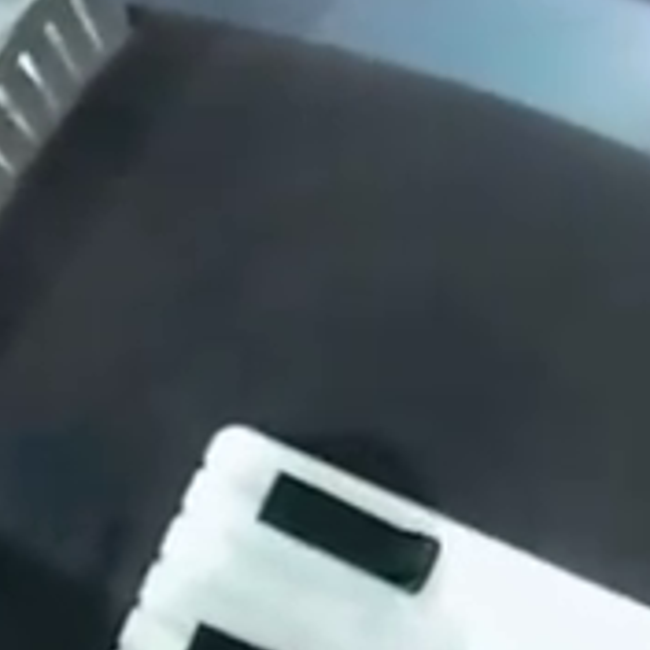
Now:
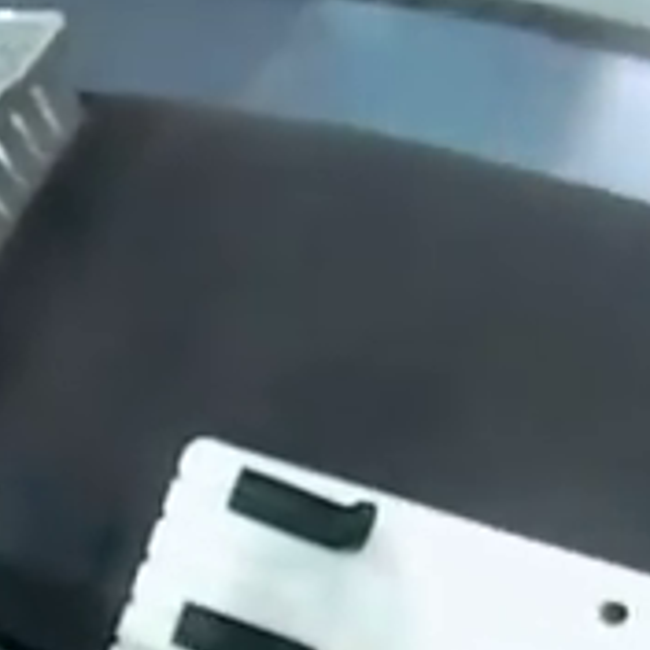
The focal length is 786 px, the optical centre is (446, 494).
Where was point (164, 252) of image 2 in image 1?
[209, 199]
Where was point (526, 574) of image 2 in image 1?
[598, 629]
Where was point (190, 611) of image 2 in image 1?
[205, 633]
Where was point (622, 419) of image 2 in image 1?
out of view
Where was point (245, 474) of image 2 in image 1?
[283, 479]
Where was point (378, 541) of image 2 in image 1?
[437, 579]
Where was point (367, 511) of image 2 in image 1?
[429, 545]
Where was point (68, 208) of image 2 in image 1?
[104, 135]
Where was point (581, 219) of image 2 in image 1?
out of view
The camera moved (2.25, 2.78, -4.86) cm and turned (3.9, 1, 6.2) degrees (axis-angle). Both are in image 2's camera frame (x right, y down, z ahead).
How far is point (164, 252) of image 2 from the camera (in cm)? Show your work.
Match in image 1: (209, 199)
Lens distortion: too large to triangulate
Estimated depth ≈ 37.0 cm
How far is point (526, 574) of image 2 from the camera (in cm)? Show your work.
Match in image 1: (598, 629)
Lens distortion: small
With the camera's turn undone = (598, 629) rotated by (-3.9, -1, -6.2) degrees = (602, 667)
Shift in y = 667 − 574 = 93 px
Pixels from centre = 667 − 494 = 173 px
Depth = (focal length × move down − pixels from centre × move ahead) / shift = (786 × 2.78 − 173 × (-4.86)) / 93 = (2185.08 − (-840.78)) / 93 = 3025.86 / 93 = 32.5 cm
